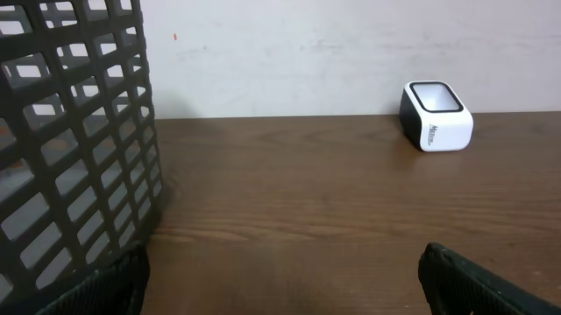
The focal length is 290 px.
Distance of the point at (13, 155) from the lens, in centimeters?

15.2

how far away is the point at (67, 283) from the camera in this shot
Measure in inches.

2.6

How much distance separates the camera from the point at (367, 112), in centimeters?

63.4

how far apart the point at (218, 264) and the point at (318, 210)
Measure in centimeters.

14.0

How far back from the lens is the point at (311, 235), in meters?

0.329

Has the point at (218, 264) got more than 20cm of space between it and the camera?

yes

